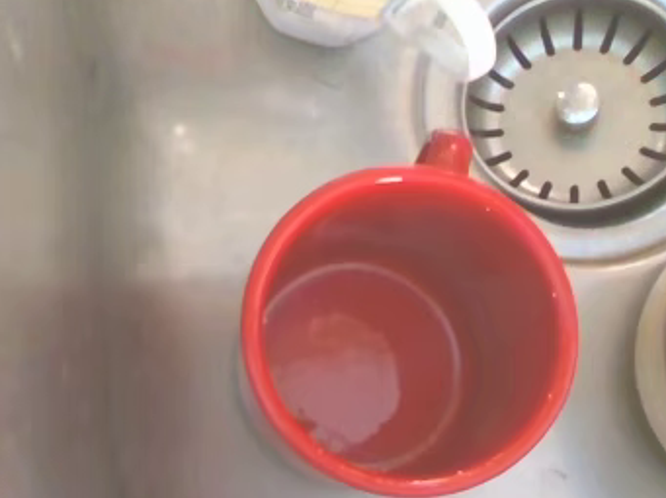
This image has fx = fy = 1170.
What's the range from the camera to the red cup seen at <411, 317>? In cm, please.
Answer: Somewhere near 40.2 cm.
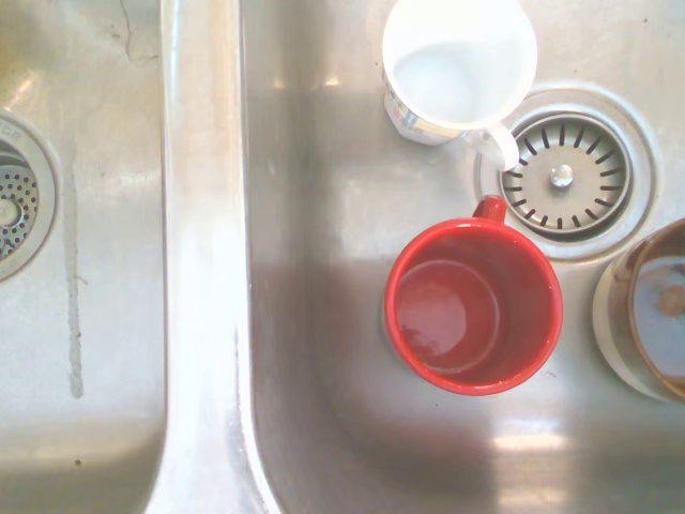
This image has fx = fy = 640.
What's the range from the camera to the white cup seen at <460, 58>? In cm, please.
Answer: Somewhere near 39.7 cm.
